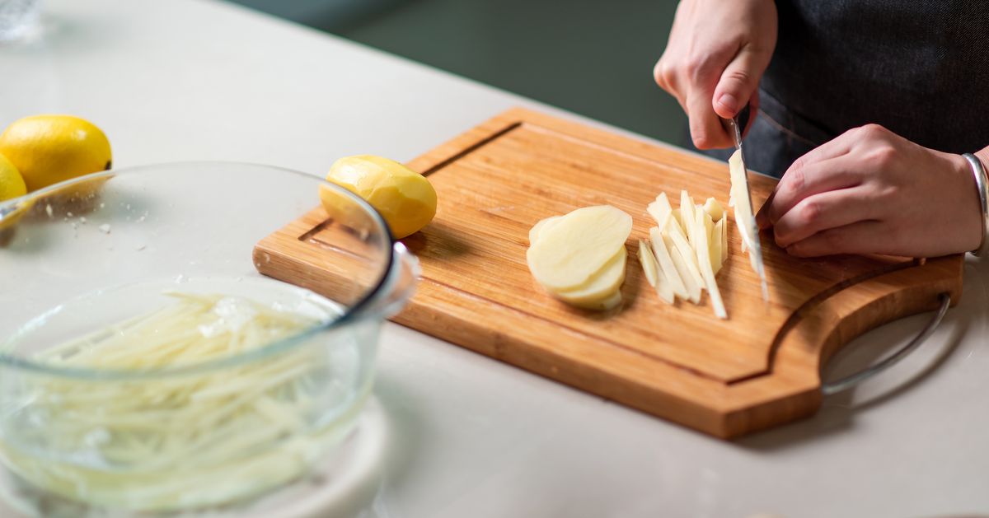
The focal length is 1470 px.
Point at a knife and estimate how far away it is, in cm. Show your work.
Position in the image: (747, 200)
Opposite edges: (738, 111), (762, 299)
Size in the image = sqrt((762 - 738)^2 + (299 - 111)^2) = 190 px
Actual size ≈ 14.0 cm
Depth = focal length * actual size / size in the image = 1470 * 14.0 / 190 = 108.3 cm
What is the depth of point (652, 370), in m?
0.99
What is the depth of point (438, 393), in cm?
100.4
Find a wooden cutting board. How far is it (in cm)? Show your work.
Position in the image: (638, 331)
Opposite edges: (267, 237), (954, 296)
Size in the image = sqrt((954 - 267)^2 + (296 - 237)^2) = 690 px
Actual size ≈ 50.0 cm
Depth = focal length * actual size / size in the image = 1470 * 50.0 / 690 = 106.5 cm
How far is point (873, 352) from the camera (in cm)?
104.5
